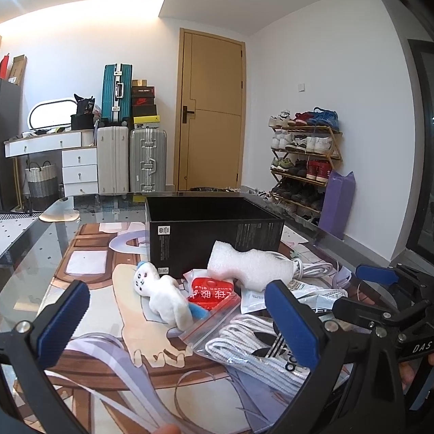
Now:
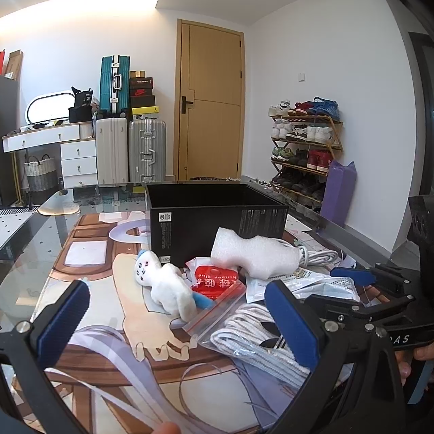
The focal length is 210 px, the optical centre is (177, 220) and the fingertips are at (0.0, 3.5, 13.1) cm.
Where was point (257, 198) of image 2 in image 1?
[254, 211]
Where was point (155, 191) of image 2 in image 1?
[154, 204]
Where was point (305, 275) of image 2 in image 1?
[299, 287]
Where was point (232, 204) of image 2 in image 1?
[229, 218]
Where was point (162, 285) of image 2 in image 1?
[160, 296]
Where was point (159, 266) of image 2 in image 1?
[157, 277]
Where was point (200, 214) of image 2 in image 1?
[197, 227]
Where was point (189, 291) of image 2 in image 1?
[185, 301]
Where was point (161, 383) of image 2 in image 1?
[157, 388]
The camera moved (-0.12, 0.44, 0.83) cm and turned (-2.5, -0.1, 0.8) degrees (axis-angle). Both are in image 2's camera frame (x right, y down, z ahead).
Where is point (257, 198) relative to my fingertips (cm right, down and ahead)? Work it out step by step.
Match in image 1: (254, 211)
Lens distortion: small
Corrected for the turn = (254, 211) rotated by (2.5, 0.1, -0.8) degrees = (254, 201)
Shift in x = 254 - 257 = -3 px, too small to triangulate
Depth by eye: about 31.5 cm
Right of the camera: about 12.6 cm
Down from the camera: about -3.5 cm
Offset = (right, down, depth) - fingertips = (12.6, -3.5, 31.5) - (0.0, 3.5, 13.1) = (12.6, -7.0, 18.4) cm
Would the fingertips close on that exact spot? no
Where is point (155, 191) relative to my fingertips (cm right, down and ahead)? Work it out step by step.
Match in image 1: (154, 204)
Lens distortion: small
Corrected for the turn = (154, 204) rotated by (2.5, 0.1, -0.8) degrees = (154, 195)
Shift in y = 195 - 191 = 4 px, too small to triangulate
Depth by eye: about 31.7 cm
Right of the camera = (x - centre x) * depth / focal length = (155 - 177) * 31.7 / 210 = -3.3 cm
Down from the camera = (y - centre y) * depth / focal length = (191 - 220) * 31.7 / 210 = -4.4 cm
Offset = (right, down, depth) - fingertips = (-3.3, -4.4, 31.7) - (0.0, 3.5, 13.1) = (-3.3, -7.9, 18.6) cm
Would the fingertips close on that exact spot? no
